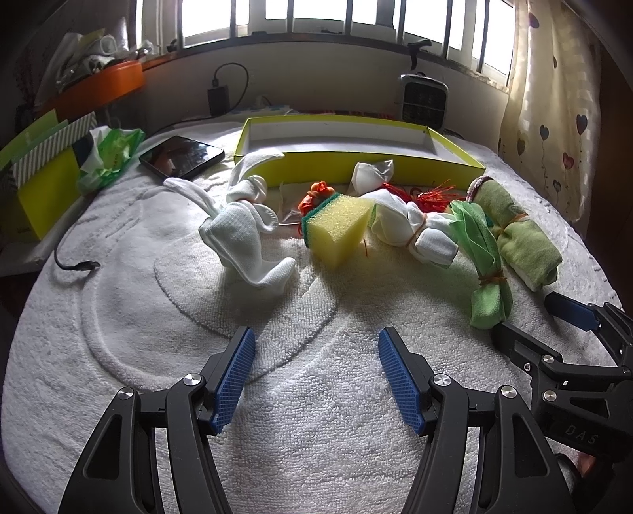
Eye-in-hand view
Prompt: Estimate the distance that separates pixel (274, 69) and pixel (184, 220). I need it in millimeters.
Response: Close to 499 millimeters.

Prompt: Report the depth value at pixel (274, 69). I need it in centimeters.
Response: About 43.3 centimeters from the camera.

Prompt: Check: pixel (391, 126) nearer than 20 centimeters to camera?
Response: Nope.

